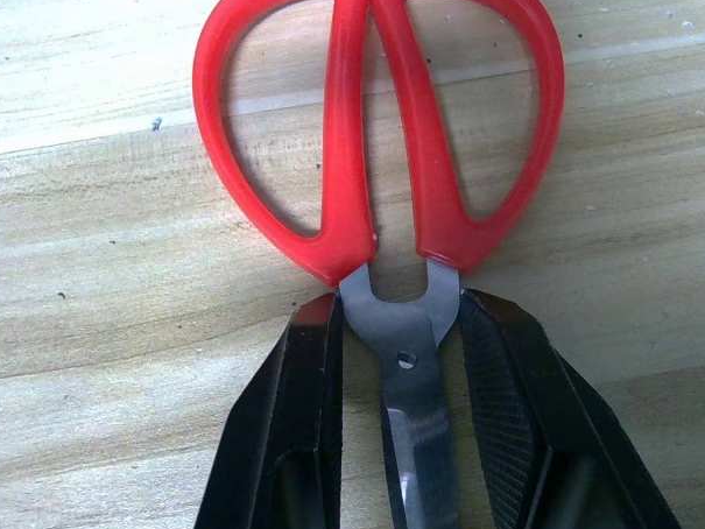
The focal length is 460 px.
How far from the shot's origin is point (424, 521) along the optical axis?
0.094m

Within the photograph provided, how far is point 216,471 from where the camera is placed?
0.207ft

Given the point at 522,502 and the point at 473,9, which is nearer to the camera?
the point at 522,502

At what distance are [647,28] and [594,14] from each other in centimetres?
1.4

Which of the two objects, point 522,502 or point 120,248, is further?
point 120,248

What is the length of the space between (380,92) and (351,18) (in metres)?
0.020

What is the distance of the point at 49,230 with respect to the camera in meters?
0.109

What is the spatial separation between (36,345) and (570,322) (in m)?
0.121

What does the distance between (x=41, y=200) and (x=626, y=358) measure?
142 mm

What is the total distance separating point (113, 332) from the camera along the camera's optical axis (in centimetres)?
10.4

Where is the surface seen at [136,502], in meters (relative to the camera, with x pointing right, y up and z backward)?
(-0.046, -0.051, -0.096)

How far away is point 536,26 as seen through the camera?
113mm

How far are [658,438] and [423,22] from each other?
113 millimetres

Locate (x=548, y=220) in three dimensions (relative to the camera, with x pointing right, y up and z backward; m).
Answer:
(0.045, 0.010, -0.106)

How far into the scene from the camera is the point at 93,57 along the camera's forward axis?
0.390 feet

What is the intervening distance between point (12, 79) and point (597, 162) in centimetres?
15.0

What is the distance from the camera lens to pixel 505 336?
84 millimetres

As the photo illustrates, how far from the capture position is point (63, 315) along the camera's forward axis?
4.14 inches

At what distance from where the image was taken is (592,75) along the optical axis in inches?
4.49

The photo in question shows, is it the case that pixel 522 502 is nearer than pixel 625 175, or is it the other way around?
pixel 522 502

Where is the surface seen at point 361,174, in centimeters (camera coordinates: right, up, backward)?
(0.2, 2.1, -10.4)
